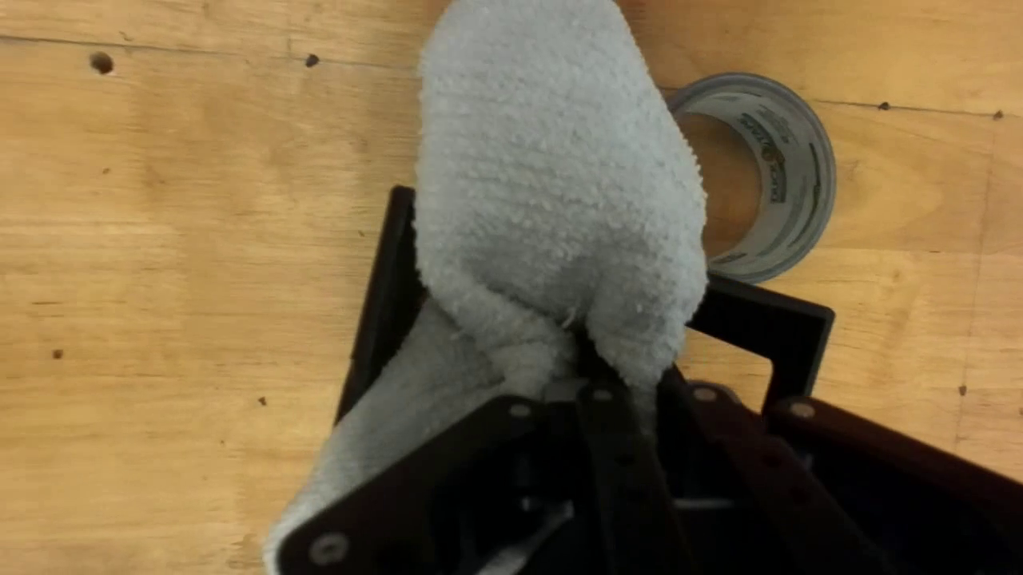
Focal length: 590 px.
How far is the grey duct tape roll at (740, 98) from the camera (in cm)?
25.8
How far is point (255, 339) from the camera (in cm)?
28.2
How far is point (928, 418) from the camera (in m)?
0.34
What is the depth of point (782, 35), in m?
0.30
